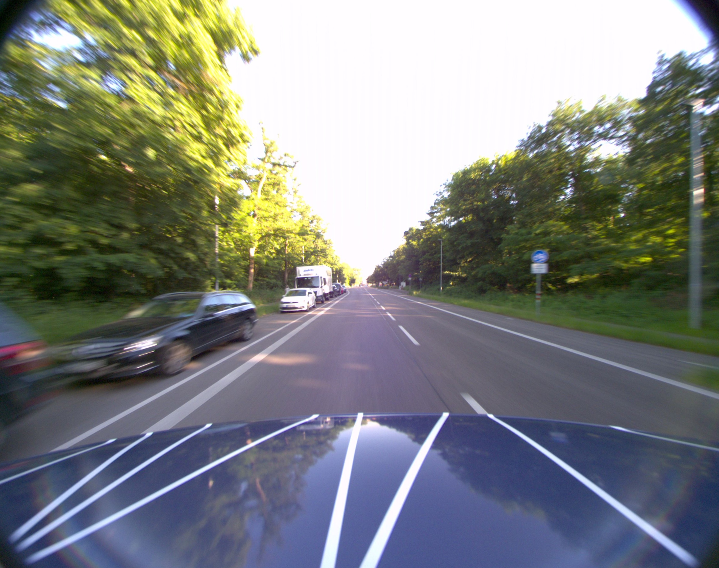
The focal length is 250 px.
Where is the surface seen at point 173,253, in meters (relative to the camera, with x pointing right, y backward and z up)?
(-8.87, -11.95, 1.57)

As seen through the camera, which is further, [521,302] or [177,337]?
[521,302]

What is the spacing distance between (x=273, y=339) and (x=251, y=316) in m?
1.00

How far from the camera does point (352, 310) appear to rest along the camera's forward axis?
16012 mm

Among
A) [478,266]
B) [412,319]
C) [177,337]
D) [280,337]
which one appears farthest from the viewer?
[478,266]

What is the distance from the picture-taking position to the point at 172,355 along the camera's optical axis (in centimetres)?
444

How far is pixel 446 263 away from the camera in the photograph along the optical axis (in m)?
45.4

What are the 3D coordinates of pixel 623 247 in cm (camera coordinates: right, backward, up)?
(1716, -1651, 257)

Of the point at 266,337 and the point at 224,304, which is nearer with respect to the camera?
the point at 224,304

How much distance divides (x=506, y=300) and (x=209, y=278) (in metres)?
23.1

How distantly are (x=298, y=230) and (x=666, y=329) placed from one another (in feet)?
81.0

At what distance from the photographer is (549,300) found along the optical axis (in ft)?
58.9

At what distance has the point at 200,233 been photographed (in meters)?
14.7

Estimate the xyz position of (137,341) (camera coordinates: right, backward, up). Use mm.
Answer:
(-3704, -4182, -906)

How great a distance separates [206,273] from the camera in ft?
49.4

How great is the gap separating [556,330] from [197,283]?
19.6 metres

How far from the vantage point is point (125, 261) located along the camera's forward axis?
31.7 feet

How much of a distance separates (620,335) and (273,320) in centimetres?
1332

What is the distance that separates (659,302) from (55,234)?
2480 cm

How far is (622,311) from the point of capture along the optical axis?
12.3m

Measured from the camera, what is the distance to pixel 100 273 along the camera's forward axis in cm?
969

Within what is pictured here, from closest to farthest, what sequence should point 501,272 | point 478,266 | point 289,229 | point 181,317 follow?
1. point 181,317
2. point 501,272
3. point 289,229
4. point 478,266

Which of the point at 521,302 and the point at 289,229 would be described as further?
the point at 289,229
